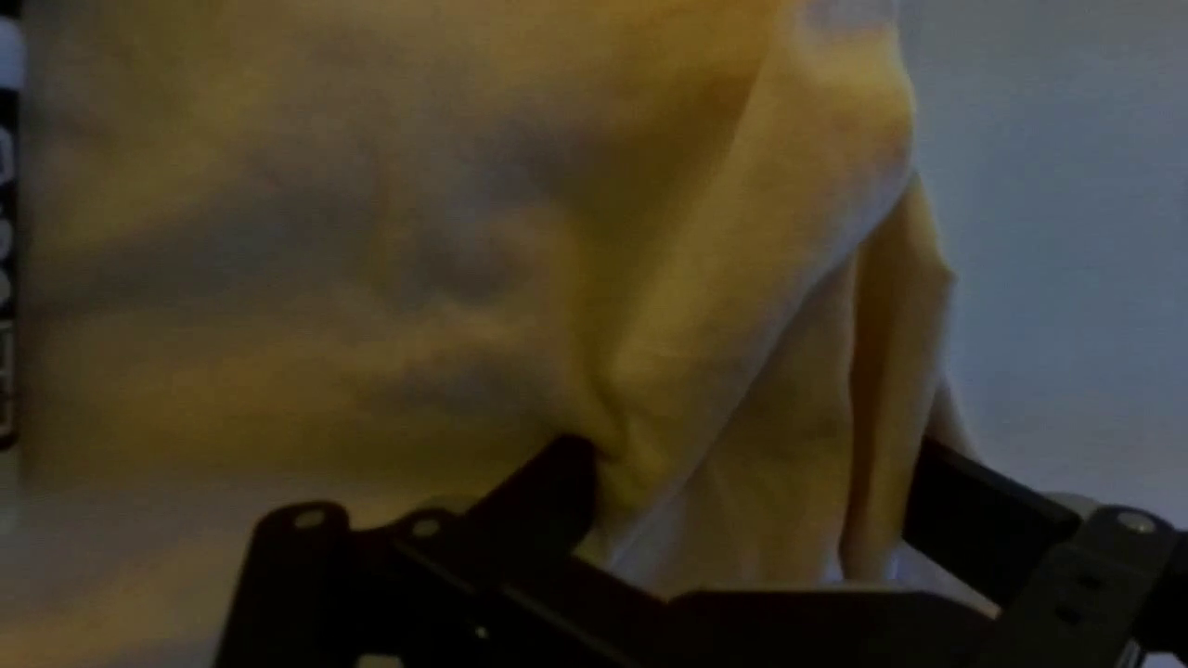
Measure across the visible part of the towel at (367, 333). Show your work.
Physical size ≈ 18.2 cm
Endpoints: (21, 333), (943, 333)
Size in pixels = 943 - 21 = 922 px
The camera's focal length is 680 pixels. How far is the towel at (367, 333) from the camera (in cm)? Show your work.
Depth = focal length * physical size / size in pixels = 680 * 18.2 / 922 = 13.4 cm
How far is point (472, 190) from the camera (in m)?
0.130
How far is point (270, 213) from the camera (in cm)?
13.1
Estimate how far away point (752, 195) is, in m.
0.120
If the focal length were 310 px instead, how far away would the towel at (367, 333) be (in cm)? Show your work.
Depth = focal length * physical size / size in pixels = 310 * 18.2 / 922 = 6.1 cm
